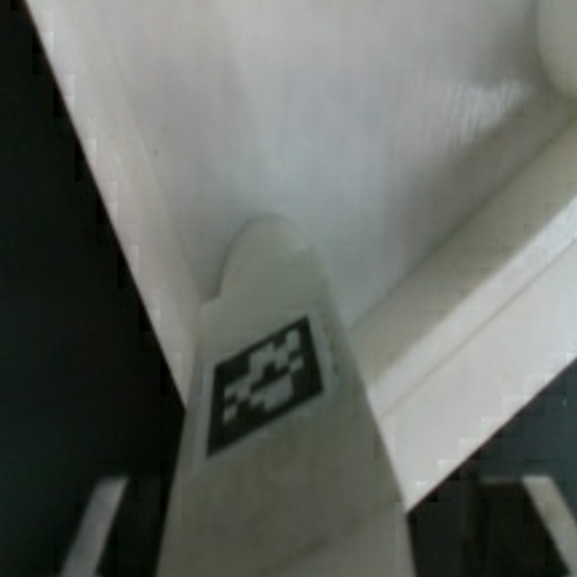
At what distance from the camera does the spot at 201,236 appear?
13.6 cm

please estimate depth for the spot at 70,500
14.9 cm

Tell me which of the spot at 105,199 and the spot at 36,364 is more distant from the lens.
the spot at 36,364

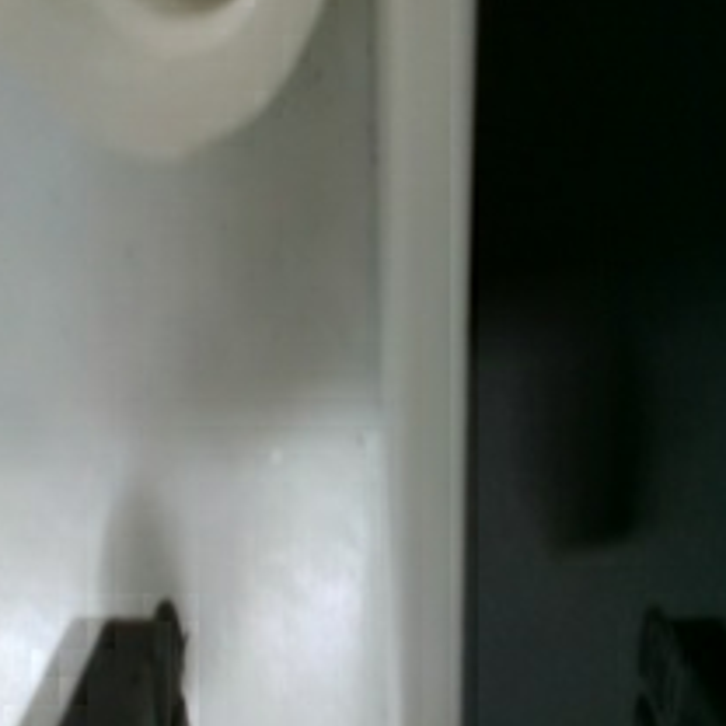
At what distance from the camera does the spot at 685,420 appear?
9.3 cm

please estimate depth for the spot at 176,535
9.1 cm

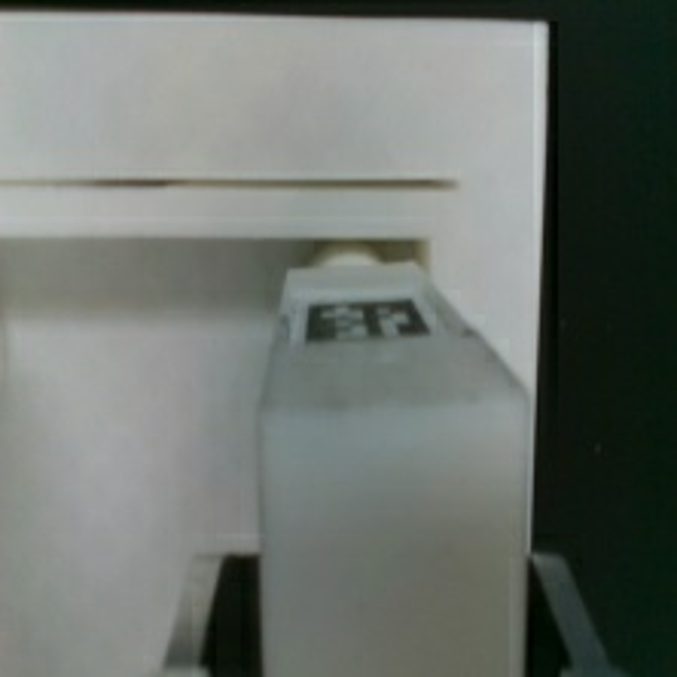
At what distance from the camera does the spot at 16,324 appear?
13.9 cm

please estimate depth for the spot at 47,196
11.2 cm

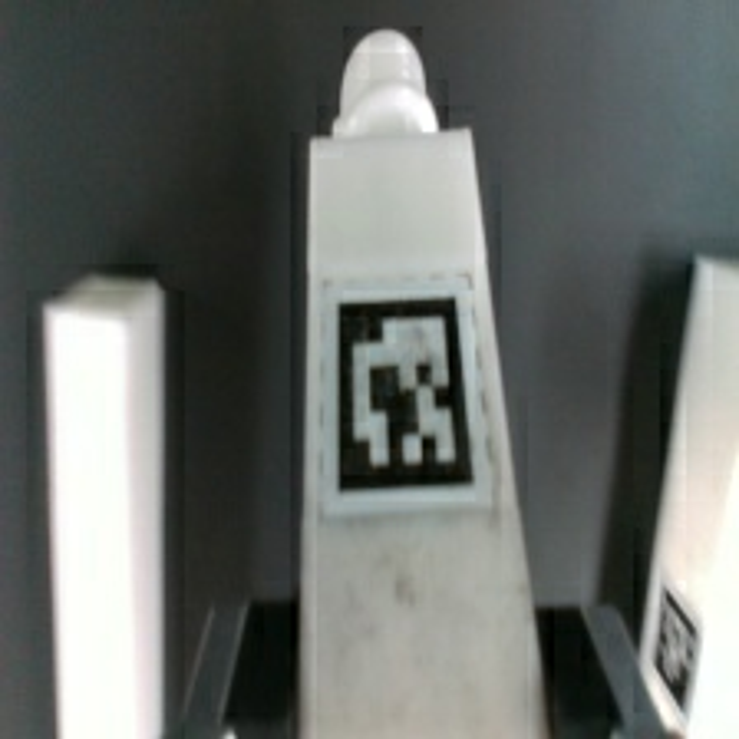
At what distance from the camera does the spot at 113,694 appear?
16.6 cm

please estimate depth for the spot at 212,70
16.6 cm

